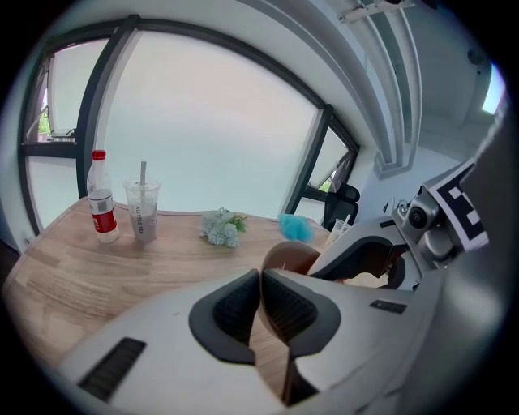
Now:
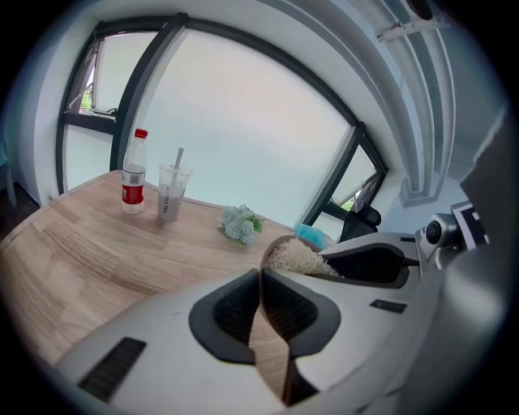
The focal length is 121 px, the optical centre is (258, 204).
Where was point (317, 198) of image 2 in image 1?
[295, 185]
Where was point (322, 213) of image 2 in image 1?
[302, 199]
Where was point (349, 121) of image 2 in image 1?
[317, 105]
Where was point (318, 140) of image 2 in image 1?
[287, 128]
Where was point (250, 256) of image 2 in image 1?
[238, 259]
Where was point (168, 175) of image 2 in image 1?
[134, 195]
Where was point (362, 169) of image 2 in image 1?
[335, 150]
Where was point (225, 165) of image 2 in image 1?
[197, 168]
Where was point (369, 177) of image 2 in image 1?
[342, 156]
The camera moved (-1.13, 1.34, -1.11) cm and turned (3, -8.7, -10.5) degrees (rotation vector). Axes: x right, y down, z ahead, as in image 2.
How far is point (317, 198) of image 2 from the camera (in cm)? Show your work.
Match in image 1: (295, 185)
Lens distortion: small
With the camera's turn undone = (295, 185) rotated by (-3, 8.7, 10.5) degrees = (318, 200)
Disparity in y = 200 - 198 = 2 px, too small to triangulate
Estimated depth ≈ 109.2 cm
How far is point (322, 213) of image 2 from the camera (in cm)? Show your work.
Match in image 1: (302, 199)
Lens distortion: small
With the camera's turn undone = (302, 199) rotated by (-3, 8.7, 10.5) degrees = (324, 216)
Disparity in y = 216 - 213 = 3 px, too small to triangulate
Estimated depth ≈ 121.4 cm
